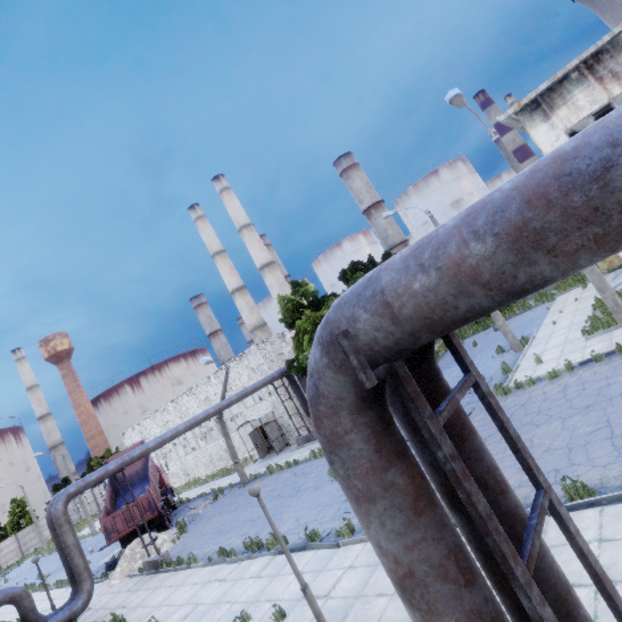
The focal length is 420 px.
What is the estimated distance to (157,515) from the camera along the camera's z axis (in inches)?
1021

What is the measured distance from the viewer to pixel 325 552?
515 inches

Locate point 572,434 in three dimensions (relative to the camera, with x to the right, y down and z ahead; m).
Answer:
(6.85, 3.18, 11.83)

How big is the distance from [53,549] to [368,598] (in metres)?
56.6

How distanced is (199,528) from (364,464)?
24.5 meters

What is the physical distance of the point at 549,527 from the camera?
8.89 meters

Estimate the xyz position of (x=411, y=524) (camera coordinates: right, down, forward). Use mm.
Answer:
(653, 1383, 2955)

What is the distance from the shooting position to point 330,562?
12.3 metres

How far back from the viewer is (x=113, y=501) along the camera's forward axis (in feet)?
96.5

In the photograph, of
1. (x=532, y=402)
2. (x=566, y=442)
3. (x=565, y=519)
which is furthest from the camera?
(x=532, y=402)

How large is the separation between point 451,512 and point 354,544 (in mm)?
9856

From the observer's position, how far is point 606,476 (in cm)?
940

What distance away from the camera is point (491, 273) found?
219cm

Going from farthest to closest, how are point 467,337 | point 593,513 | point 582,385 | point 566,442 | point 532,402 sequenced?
point 467,337 → point 532,402 → point 582,385 → point 566,442 → point 593,513

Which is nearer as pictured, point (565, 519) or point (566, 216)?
point (566, 216)

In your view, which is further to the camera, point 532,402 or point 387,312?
point 532,402

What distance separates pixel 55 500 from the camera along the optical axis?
731 inches

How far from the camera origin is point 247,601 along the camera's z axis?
12813 millimetres

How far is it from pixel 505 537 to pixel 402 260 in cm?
189

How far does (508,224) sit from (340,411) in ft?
5.31

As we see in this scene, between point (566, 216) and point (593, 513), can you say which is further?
point (593, 513)

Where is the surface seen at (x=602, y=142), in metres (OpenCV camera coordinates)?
(1.26, -0.73, 1.83)

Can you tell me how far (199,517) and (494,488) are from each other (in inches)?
1049
